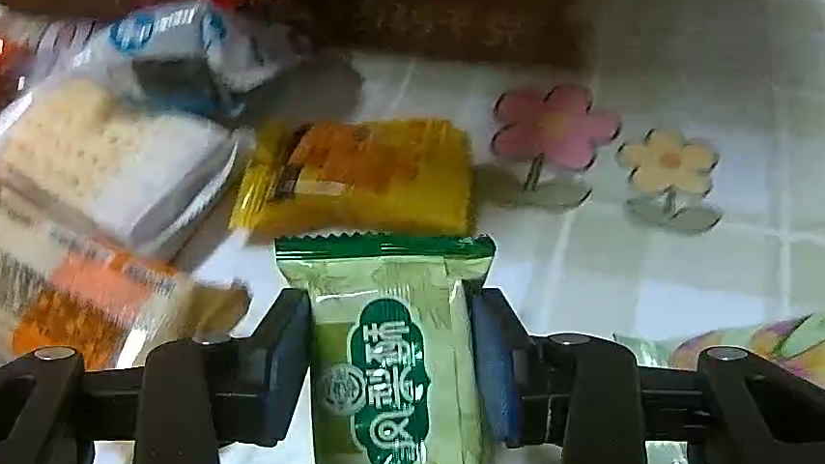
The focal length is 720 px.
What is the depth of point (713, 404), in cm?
7.6
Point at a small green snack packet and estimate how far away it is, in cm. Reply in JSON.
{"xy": [400, 434], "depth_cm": 10.7}
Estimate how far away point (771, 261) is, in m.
0.183
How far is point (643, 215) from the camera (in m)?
0.202
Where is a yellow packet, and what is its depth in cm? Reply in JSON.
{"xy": [378, 177], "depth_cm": 21.2}
